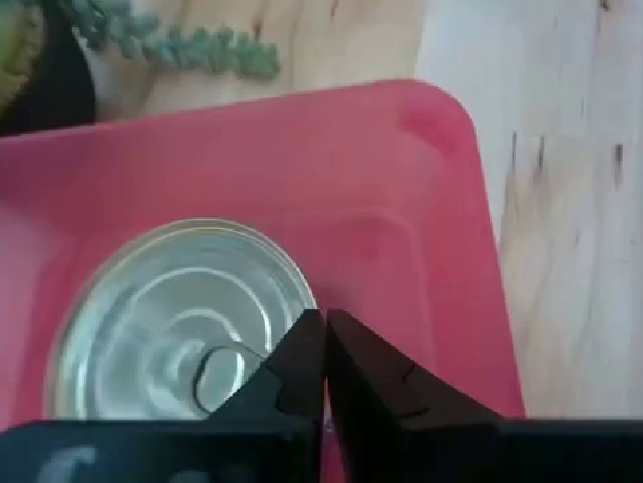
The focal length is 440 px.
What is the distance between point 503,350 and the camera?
0.508 feet

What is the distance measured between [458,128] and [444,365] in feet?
0.276

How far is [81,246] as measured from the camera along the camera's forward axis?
18.9cm

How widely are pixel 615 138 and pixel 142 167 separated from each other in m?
0.179

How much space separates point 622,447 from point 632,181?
6.49 inches

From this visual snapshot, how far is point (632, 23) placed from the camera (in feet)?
0.629

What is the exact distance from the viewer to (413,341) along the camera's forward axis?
15.9 cm

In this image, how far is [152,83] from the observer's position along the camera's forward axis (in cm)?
22.0

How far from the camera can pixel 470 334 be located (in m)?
0.157

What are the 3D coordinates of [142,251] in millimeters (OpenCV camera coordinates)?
(-58, 3, 135)

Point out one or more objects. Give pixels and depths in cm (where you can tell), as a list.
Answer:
- silver can [180,329]: 13.3 cm
- pink tray [421,201]

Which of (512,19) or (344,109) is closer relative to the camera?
(344,109)

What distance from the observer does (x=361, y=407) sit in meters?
0.074

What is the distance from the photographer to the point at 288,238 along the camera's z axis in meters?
0.179

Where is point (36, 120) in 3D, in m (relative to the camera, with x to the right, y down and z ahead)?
(-0.113, -0.048, 0.164)

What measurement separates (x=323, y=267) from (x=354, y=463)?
3.90 inches

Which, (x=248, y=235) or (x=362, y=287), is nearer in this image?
(x=248, y=235)
